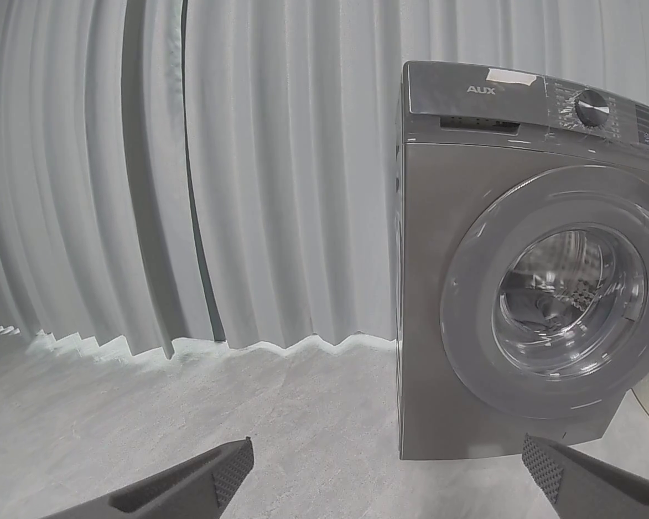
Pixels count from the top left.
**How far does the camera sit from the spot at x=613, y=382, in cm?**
41.0 cm

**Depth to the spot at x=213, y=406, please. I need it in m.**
0.888 m

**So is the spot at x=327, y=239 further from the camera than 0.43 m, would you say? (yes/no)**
yes

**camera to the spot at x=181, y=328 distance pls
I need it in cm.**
122.8 cm

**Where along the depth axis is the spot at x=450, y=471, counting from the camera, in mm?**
538 mm

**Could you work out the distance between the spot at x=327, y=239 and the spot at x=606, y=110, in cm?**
85.6 cm

